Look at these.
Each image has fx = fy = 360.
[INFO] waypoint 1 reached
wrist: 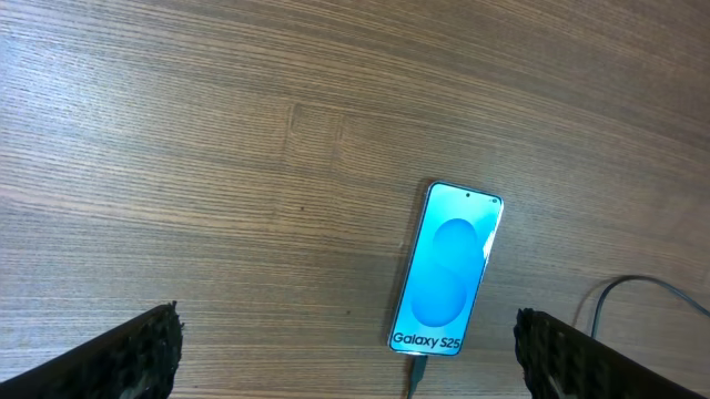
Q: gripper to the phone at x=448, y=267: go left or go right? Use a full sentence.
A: Compared with the jaws, the phone at x=448, y=267 is off to the right.
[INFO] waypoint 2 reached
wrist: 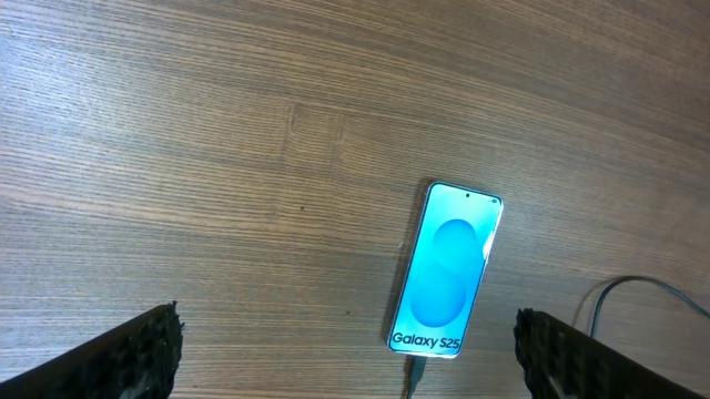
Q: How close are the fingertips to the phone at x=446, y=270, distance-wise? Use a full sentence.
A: From the end effector fingertips to the phone at x=446, y=270 it is 21.9 cm.
